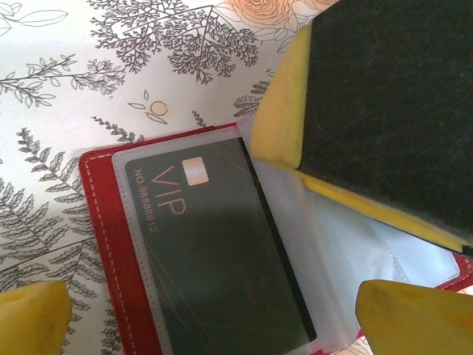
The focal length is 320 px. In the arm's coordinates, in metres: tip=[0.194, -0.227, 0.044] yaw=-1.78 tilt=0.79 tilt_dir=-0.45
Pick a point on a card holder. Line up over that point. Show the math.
Card holder: at (111, 250)
Going straight down, the gripper lands at: (210, 290)
Gap right in the image ≈ -0.036 m
Gap up in the image ≈ 0.015 m
Image right, in the arm's axes = (cos(yaw), sin(yaw)) = (cos(-1.78), sin(-1.78)) = (-0.208, -0.978)
Image up, in the arm's axes = (-sin(yaw), cos(yaw)) = (0.978, -0.208)
Move = gap right * image right + gap up * image up = -0.036 * (-0.208, -0.978) + 0.015 * (0.978, -0.208) = (0.022, 0.032) m
Goal = tip + move = (0.194, -0.227) + (0.022, 0.032) = (0.216, -0.195) m
Distance to move = sqrt(0.022^2 + 0.032^2) = 0.039 m
Already lined up (within 0.02 m)? 0.039 >= 0.02, so no
